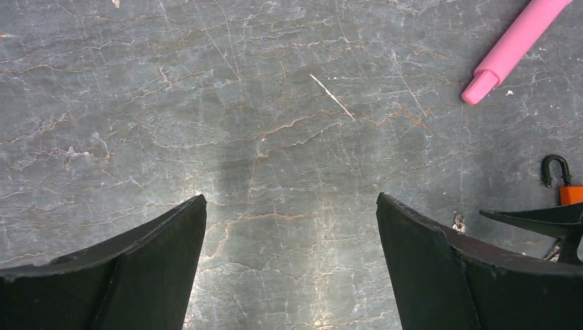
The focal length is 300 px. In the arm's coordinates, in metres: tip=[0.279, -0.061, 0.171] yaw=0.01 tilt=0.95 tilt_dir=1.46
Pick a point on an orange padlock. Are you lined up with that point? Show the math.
Orange padlock: at (569, 192)
Where the gripper would land if lowered straight down: (265, 193)
Error right in the picture ≈ 0.373 m
Error up in the picture ≈ 0.000 m
Picture right, in the arm's axes = (cos(yaw), sin(yaw)) = (cos(0.01), sin(0.01)) = (1.000, 0.010)
Picture up, in the arm's axes = (-sin(yaw), cos(yaw)) = (-0.010, 1.000)
Move = error right * picture right + error up * picture up = 0.373 * (1.000, 0.010) + 0.000 * (-0.010, 1.000) = (0.373, 0.004) m
Target = tip + move = (0.279, -0.061) + (0.373, 0.004) = (0.652, -0.057) m
Length of the move = sqrt(0.373^2 + 0.004^2) = 0.373 m
Lined up (within 0.02 m)? 0.373 >= 0.02, so no
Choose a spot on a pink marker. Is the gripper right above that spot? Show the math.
Pink marker: at (491, 65)
Where the gripper would land if lowered straight down: (265, 193)
Error right in the picture ≈ 0.248 m
Error up in the picture ≈ 0.143 m
Picture right, in the arm's axes = (cos(yaw), sin(yaw)) = (cos(0.01), sin(0.01)) = (1.000, 0.010)
Picture up, in the arm's axes = (-sin(yaw), cos(yaw)) = (-0.010, 1.000)
Move = error right * picture right + error up * picture up = 0.248 * (1.000, 0.010) + 0.143 * (-0.010, 1.000) = (0.247, 0.145) m
Target = tip + move = (0.279, -0.061) + (0.247, 0.145) = (0.526, 0.084) m
Length of the move = sqrt(0.247^2 + 0.145^2) = 0.286 m
Lined up (within 0.02 m)? 0.286 >= 0.02, so no
